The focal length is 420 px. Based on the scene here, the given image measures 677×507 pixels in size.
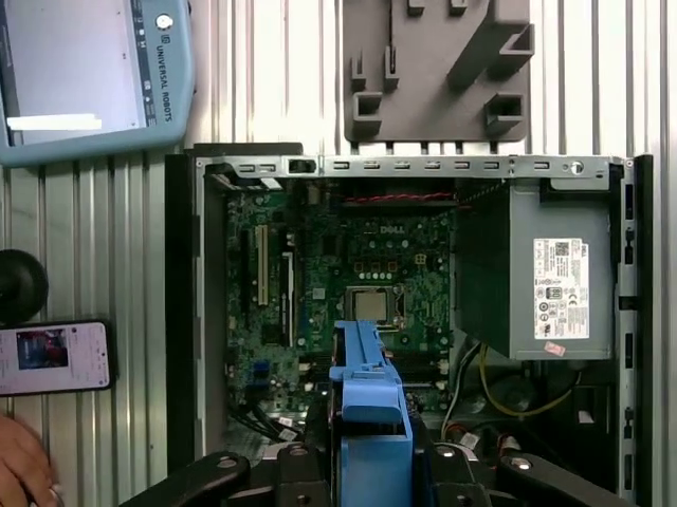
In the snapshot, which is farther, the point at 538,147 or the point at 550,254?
the point at 538,147

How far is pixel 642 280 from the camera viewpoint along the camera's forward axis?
310 millimetres

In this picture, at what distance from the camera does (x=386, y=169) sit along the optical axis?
0.303 m

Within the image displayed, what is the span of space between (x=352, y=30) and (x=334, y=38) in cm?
2.2

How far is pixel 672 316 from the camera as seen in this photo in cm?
47.7

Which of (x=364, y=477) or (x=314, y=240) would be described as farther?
(x=314, y=240)

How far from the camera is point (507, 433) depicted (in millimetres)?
422

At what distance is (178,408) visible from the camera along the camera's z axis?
30.3 centimetres

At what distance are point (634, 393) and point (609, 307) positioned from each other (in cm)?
6.5

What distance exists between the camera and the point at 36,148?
44.3 centimetres

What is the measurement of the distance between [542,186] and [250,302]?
1.000 ft

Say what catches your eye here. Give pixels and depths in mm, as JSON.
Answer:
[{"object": "teach pendant", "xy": [86, 74], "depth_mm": 441}, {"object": "phone", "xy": [53, 358], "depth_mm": 462}, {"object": "processor socket", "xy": [372, 306], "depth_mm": 455}, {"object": "grey power supply box", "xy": [550, 275], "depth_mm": 320}]

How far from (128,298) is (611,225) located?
18.89 inches

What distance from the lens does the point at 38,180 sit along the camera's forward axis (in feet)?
1.556

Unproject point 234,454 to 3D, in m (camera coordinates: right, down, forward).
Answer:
(-0.027, 0.052, 0.111)

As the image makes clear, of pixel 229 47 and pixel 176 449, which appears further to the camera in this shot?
pixel 229 47

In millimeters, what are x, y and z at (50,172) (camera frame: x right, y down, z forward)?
(-328, -99, 474)

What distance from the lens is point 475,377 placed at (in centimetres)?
47.0
